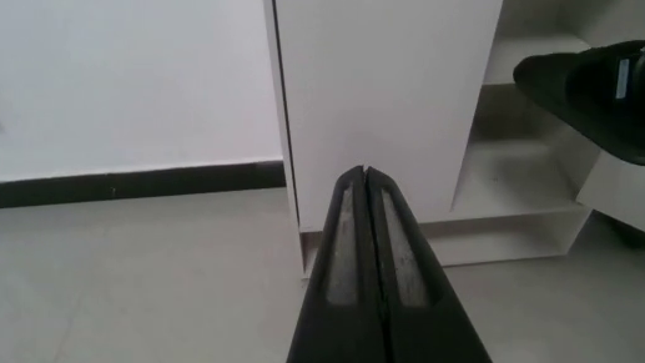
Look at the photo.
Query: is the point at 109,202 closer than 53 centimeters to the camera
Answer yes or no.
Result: No.
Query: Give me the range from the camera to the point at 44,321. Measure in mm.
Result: 751 millimeters.
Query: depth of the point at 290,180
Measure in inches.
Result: 24.4 inches.
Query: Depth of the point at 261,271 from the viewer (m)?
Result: 0.816 meters.
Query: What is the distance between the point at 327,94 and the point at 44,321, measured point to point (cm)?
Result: 68.1 centimeters.
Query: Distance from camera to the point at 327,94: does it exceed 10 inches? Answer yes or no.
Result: Yes.
